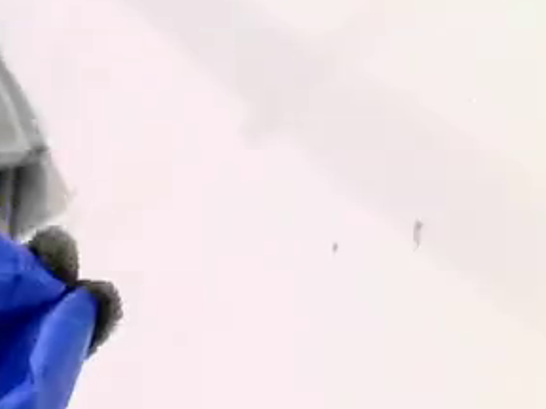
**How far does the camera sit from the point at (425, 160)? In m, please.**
0.245m

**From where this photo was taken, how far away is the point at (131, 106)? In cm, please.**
34.7cm

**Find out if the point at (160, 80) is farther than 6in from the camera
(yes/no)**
yes

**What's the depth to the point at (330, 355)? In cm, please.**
21.5cm

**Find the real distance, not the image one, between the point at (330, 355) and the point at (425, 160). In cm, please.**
6.4cm

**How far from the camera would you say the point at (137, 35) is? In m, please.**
0.391m

